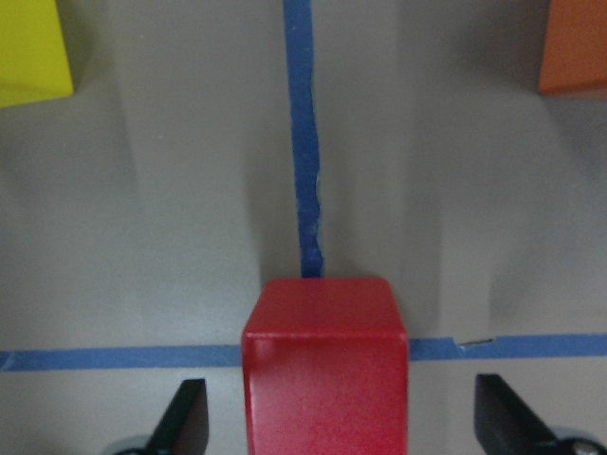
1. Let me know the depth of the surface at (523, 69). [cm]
Roughly 15.4 cm.
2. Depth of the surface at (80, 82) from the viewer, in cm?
Roughly 16.6 cm.
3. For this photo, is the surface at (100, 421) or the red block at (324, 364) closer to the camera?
The red block at (324, 364).
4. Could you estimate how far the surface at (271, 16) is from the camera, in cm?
Roughly 15.6 cm.
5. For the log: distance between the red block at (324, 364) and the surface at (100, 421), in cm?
Roughly 12.8 cm.
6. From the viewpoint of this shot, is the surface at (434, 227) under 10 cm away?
No.
